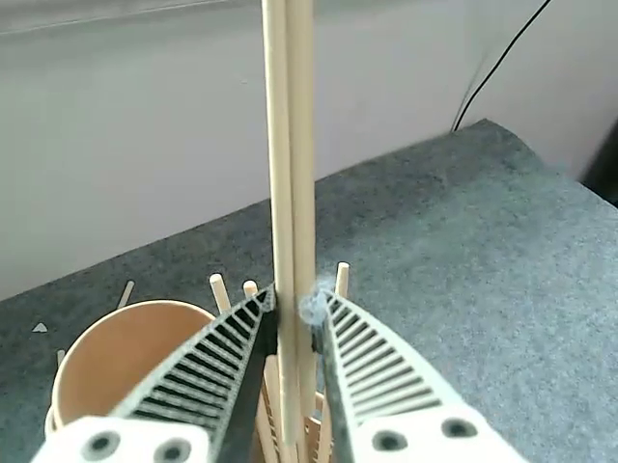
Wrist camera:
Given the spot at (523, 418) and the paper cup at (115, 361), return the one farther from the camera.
the spot at (523, 418)
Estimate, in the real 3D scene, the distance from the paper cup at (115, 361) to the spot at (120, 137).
22.1 centimeters
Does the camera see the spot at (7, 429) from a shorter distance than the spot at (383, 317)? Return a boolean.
true
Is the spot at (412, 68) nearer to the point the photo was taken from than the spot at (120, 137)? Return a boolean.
false
